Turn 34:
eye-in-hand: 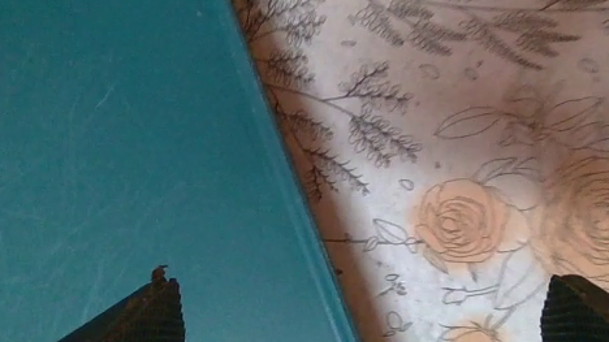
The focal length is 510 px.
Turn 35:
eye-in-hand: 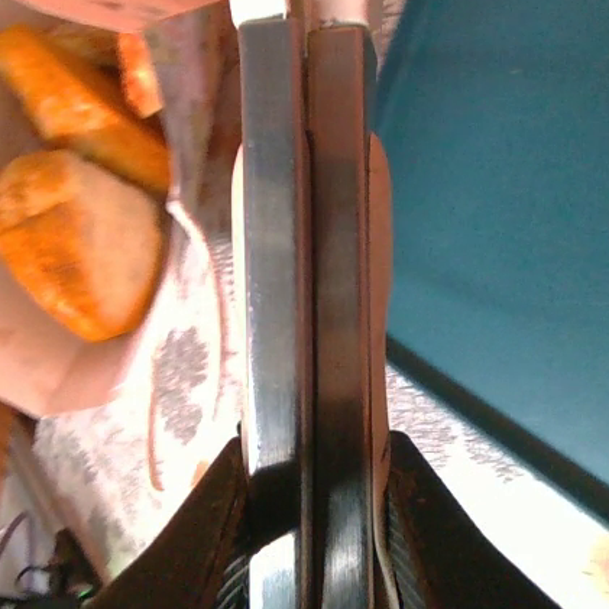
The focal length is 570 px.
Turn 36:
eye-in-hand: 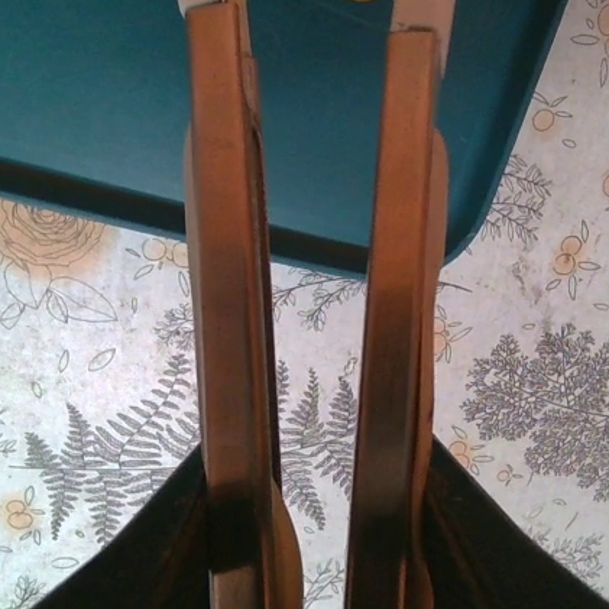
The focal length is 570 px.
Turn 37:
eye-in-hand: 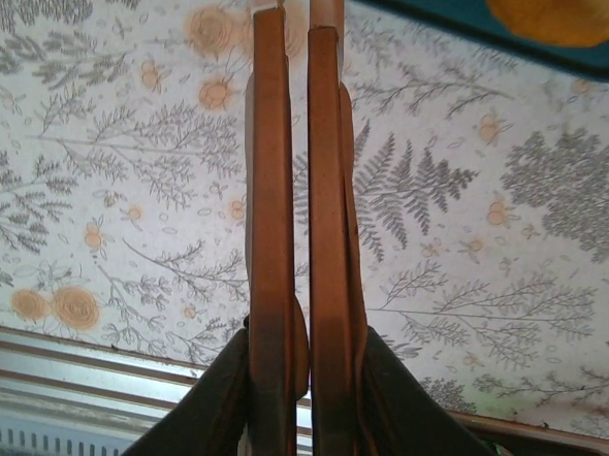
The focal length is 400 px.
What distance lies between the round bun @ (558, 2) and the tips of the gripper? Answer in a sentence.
The gap from the gripper tips to the round bun @ (558, 2) is around 199 millimeters.
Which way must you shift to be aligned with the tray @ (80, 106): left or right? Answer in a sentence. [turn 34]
With respect to the fingers, the tray @ (80, 106) is located on the left.
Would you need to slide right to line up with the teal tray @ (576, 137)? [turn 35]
Yes.
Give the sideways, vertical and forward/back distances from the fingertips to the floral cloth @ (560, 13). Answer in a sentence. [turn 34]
Reaching the floral cloth @ (560, 13) means the fingers travel 60 millimeters to the right, 36 millimeters up and 82 millimeters forward.
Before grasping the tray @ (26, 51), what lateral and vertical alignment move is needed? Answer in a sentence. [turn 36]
Getting the TCP in line with the tray @ (26, 51) takes 86 millimeters to the left and 55 millimeters up.
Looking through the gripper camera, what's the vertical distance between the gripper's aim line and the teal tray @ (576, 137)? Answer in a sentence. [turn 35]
The up/down offset of the teal tray @ (576, 137) from the tool axis, in the gripper frame, is 19 millimeters up.
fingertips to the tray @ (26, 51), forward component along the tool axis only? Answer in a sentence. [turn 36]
Measured along the approach axis, the fingertips are short of the tray @ (26, 51) by 110 millimeters.
